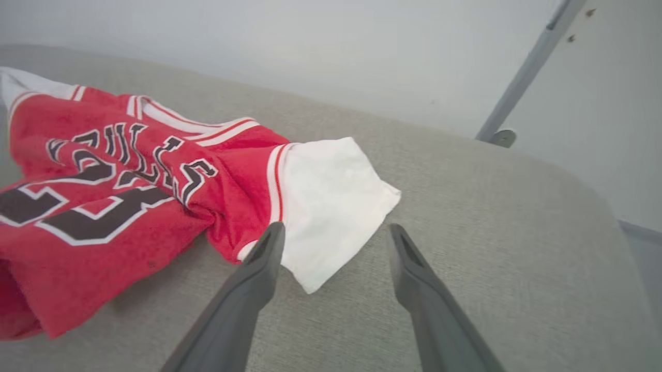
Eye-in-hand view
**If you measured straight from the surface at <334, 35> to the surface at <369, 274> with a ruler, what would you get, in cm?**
Best guess: 38.7 cm.

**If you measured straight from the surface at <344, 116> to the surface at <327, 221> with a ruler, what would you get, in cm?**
Best guess: 17.9 cm.

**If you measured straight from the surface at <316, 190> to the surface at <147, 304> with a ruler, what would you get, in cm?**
Best guess: 15.0 cm.

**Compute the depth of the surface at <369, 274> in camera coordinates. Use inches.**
Roughly 8.0 in.

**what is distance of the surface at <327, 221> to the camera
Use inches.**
Roughly 7.8 in.

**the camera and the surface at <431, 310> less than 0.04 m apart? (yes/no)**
No.

